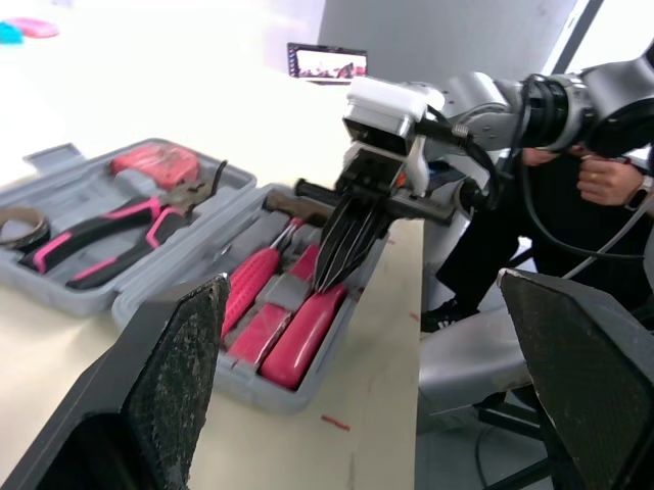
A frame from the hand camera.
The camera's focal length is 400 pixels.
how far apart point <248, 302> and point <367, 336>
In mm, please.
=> About 79 mm.
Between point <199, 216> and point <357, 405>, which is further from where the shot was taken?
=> Point <199, 216>.
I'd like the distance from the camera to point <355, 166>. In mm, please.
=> About 264 mm.
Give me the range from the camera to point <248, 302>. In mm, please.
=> About 241 mm.
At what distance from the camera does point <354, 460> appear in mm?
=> About 192 mm.
